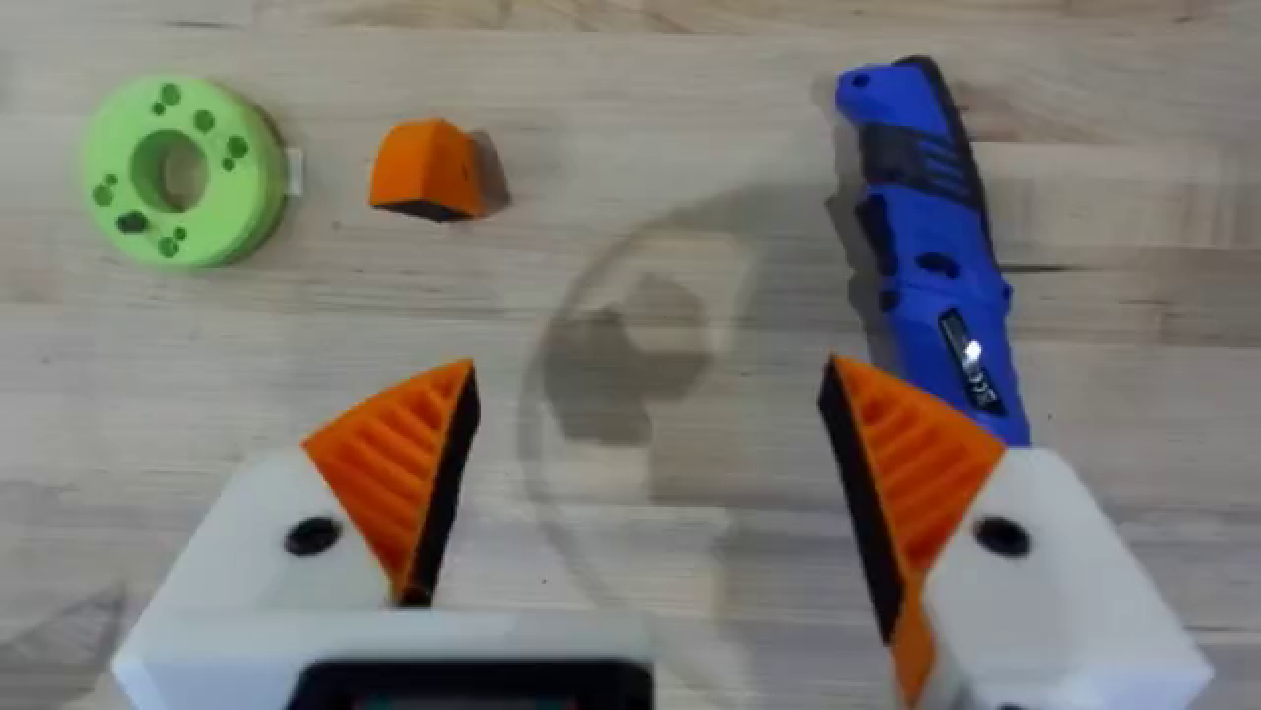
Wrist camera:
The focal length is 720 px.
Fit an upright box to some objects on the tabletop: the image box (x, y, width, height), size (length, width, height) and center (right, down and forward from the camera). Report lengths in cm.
orange plastic block: [370, 120, 115, 103]; [3.8, 2.5, 8.8]; [-8.1, -7.5, 30.2] cm
green ring: [83, 75, 205, 193]; [8.9, 8.4, 2.5]; [-20.7, -8.5, 34.0] cm

